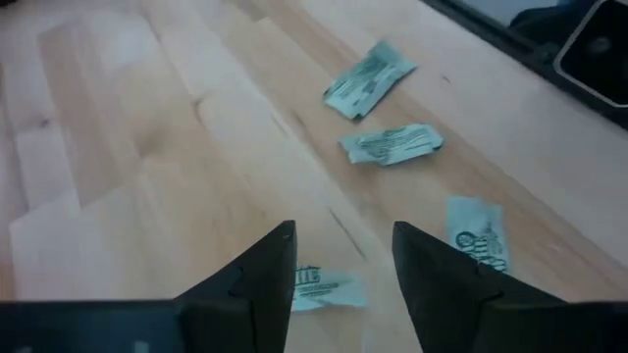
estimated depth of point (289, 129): 0.198 metres
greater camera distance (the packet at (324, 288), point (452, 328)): the packet at (324, 288)
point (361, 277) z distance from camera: 0.151 metres
